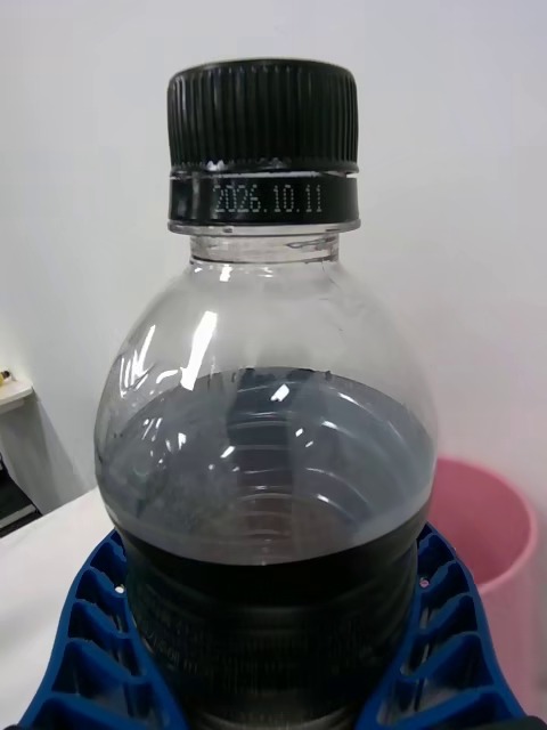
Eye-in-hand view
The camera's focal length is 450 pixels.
Checking: how far is pixel 402,178 from my camera right now (mm)? Answer: I'd estimate 325 mm.
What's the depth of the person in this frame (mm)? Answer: I can't answer that: there isn't a person in the photo.
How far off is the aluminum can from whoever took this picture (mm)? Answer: The camera can't see the aluminum can from here.
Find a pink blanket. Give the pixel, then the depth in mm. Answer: I can't tell, because I don't see any pink blanket.
Find a pink bin and give the pixel. Answer: 484,542
